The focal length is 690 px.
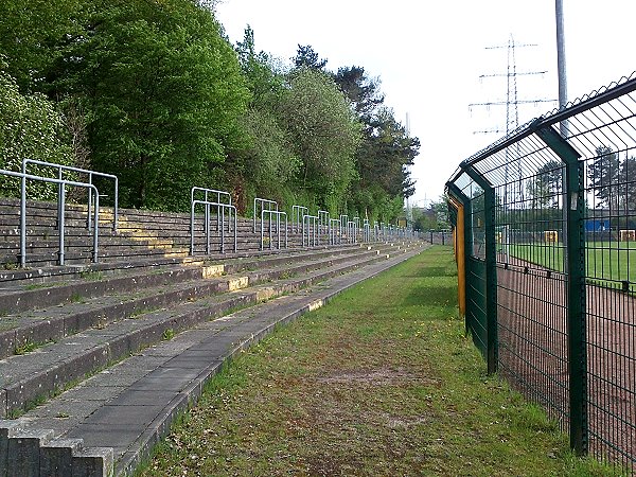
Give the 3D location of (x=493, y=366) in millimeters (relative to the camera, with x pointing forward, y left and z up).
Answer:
(6109, -1558, -1134)

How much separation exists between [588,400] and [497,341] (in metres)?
2.14

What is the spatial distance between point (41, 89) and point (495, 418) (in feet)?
65.5

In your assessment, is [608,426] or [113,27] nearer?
[608,426]

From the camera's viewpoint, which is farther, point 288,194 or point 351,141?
point 351,141

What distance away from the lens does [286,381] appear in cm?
600

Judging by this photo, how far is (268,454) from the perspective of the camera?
4.04 meters

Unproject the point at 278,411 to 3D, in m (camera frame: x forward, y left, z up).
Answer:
(4.97, 0.29, -1.25)

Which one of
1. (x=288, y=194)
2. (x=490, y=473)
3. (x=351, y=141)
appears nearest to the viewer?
(x=490, y=473)

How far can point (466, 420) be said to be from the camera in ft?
15.6

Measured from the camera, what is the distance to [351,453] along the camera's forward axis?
4102 mm

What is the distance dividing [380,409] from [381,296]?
9102 millimetres

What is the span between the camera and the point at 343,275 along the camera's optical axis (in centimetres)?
1928

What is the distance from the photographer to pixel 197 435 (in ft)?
14.3

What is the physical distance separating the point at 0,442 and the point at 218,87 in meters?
20.2

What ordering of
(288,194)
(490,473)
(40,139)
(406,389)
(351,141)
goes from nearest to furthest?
(490,473), (406,389), (40,139), (288,194), (351,141)

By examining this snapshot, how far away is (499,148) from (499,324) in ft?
5.99

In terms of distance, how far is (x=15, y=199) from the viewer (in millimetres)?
7707

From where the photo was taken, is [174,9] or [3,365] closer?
[3,365]

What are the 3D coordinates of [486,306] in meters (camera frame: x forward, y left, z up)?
(6.44, -1.57, -0.64)

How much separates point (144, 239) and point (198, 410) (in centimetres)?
644

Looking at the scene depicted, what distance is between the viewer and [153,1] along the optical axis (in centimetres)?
2314

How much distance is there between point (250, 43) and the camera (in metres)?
40.5
